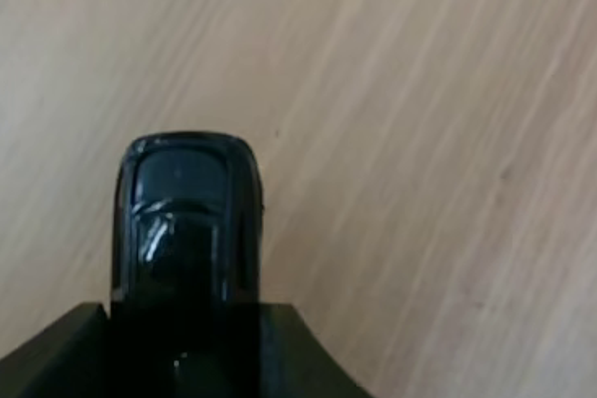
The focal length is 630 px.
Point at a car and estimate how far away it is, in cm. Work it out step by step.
Location: (189, 192)
Opposite edges: (111, 313), (258, 315)
Span in pixels = sqrt((258 - 111)^2 + (315 - 313)^2) = 147 px
Actual span ≈ 2.7 cm
Depth = focal length * actual span / span in pixels = 630 * 2.7 / 147 = 11.6 cm
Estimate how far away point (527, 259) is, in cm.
15.1
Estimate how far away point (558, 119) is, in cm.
15.6
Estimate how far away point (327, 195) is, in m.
0.155
